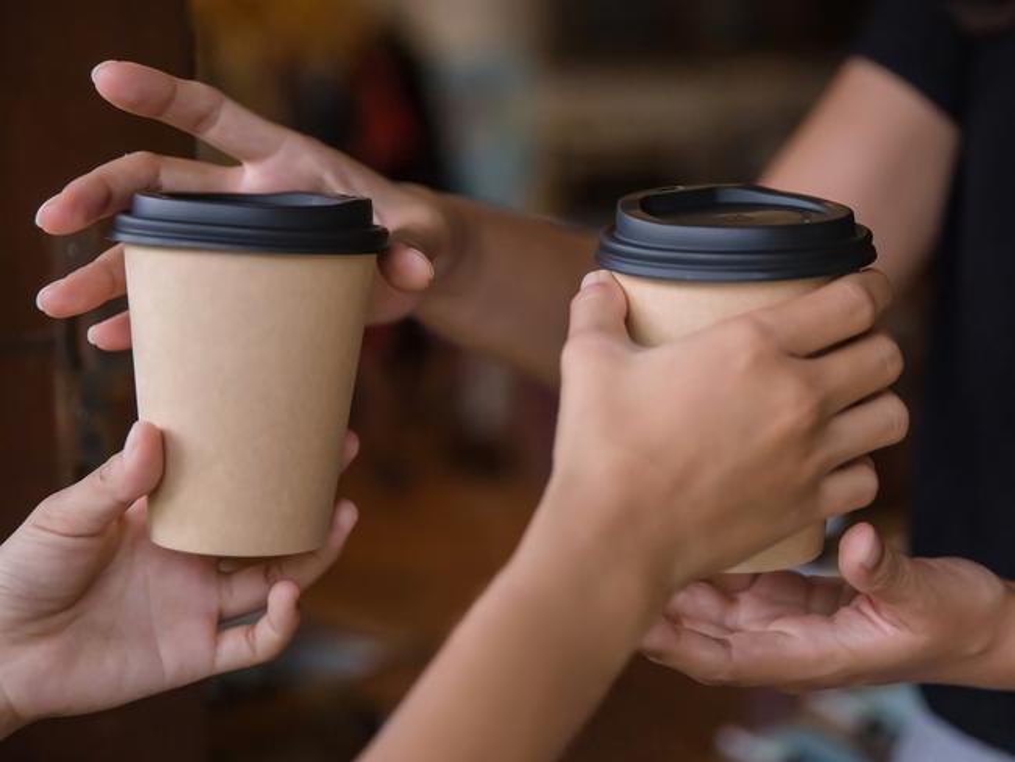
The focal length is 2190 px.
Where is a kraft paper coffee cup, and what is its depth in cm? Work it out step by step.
Location: (728, 274)
Edge pixels: (703, 186), (809, 558)
Size in pixels = sqrt((809 - 703)^2 + (558 - 186)^2) = 387 px
Actual size ≈ 12.0 cm
Depth = focal length * actual size / size in pixels = 2190 * 12.0 / 387 = 67.9 cm
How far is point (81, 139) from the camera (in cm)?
84.0
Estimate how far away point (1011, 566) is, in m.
0.93
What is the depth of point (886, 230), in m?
0.97
